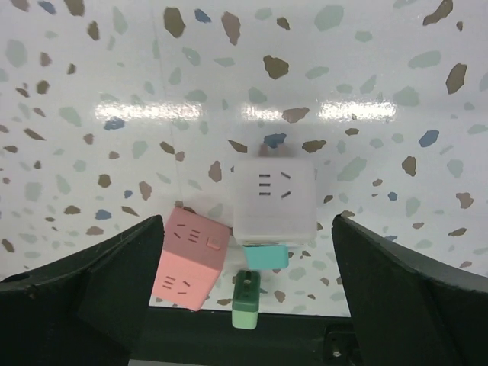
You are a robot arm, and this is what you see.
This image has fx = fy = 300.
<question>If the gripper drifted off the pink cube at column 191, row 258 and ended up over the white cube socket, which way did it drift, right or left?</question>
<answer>right</answer>
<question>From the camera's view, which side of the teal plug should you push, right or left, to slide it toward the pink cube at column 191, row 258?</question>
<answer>right</answer>
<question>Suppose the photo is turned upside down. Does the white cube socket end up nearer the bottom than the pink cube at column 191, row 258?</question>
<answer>yes</answer>
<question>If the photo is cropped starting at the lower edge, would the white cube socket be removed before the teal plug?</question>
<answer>no</answer>
